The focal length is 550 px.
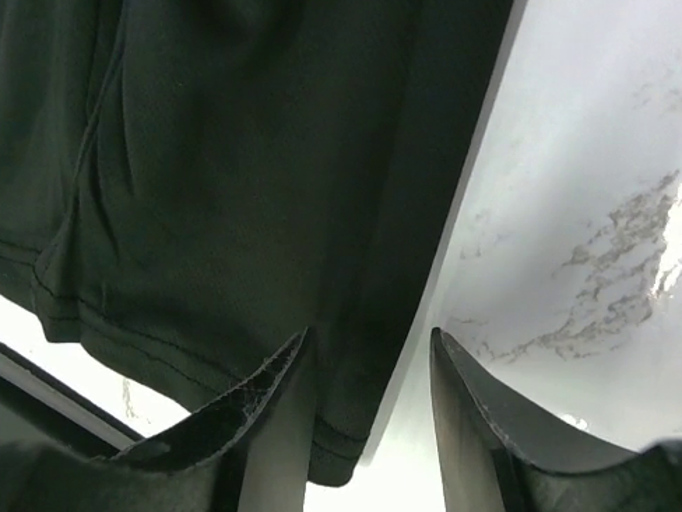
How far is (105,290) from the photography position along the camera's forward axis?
170mm

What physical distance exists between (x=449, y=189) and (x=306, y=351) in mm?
53

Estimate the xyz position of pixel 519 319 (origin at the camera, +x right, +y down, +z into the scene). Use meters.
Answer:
(0.046, 0.016, 0.138)

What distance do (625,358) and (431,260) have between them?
0.176ft

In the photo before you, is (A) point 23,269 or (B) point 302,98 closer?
(B) point 302,98

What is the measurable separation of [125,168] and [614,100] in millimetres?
126

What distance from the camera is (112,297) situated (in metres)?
0.171

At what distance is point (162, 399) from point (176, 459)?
0.145 m

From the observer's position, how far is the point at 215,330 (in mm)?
169

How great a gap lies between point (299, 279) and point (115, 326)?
0.205 ft

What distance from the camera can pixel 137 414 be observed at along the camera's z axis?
0.700 feet

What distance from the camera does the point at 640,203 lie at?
0.392 ft

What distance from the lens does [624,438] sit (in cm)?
13.3

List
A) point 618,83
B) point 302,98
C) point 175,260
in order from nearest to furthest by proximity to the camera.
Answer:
1. point 618,83
2. point 302,98
3. point 175,260

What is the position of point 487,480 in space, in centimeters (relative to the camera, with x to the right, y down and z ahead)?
(1.9, 2.9, 7.0)

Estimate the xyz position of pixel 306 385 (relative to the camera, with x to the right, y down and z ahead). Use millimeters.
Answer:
(-8, 30, 126)

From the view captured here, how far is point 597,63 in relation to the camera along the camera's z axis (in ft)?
0.384

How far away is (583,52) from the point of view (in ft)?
0.386

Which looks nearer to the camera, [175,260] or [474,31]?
[474,31]

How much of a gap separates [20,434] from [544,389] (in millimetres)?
227

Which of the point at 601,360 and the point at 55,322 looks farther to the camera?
the point at 55,322

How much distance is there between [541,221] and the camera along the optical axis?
130 millimetres

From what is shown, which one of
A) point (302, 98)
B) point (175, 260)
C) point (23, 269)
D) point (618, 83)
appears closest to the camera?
point (618, 83)
